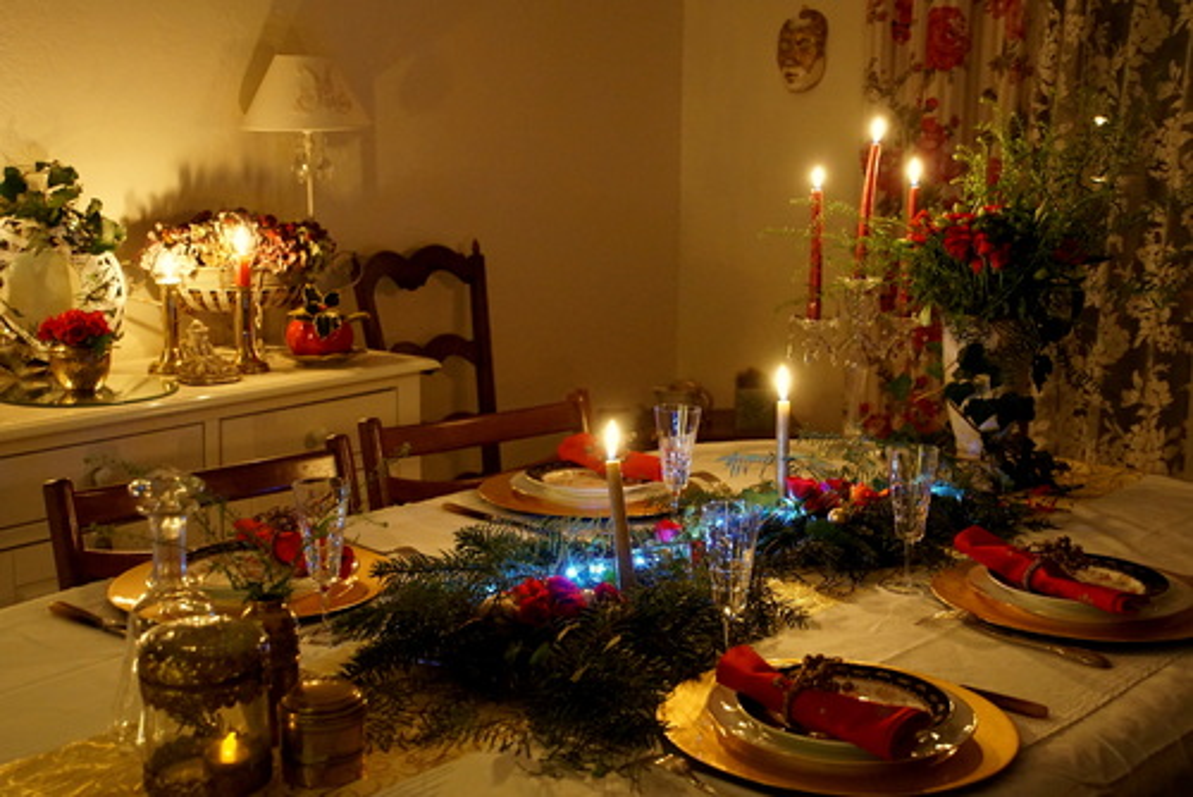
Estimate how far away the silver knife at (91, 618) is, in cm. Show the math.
Edge pixels: (49, 605), (125, 631)
True size parallel to the image plane ~ 8.8 cm
Size in pixels = sqrt((125 - 49)**2 + (631 - 605)**2) = 80 px
Focal length ~ 1350 px
Depth = focal length * true size / size in pixels = 1350 * 8.8 / 80 = 148.5 cm
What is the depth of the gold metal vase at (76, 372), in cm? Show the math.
Edge pixels: (49, 364), (110, 364)
True size parallel to the image plane ~ 11.7 cm
Size in pixels = 110 - 49 = 61 px
Depth = focal length * true size / size in pixels = 1350 * 11.7 / 61 = 258.9 cm
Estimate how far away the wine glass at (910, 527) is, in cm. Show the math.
Edge pixels: (913, 444), (913, 592)
True size parallel to the image plane ~ 17.6 cm
Size in pixels = 592 - 444 = 148 px
Depth = focal length * true size / size in pixels = 1350 * 17.6 / 148 = 160.5 cm
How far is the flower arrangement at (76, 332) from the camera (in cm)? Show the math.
Edge pixels: (37, 329), (116, 336)
True size parallel to the image plane ~ 15.0 cm
Size in pixels = sqrt((116 - 37)**2 + (336 - 329)**2) = 79 px
Depth = focal length * true size / size in pixels = 1350 * 15.0 / 79 = 256.3 cm
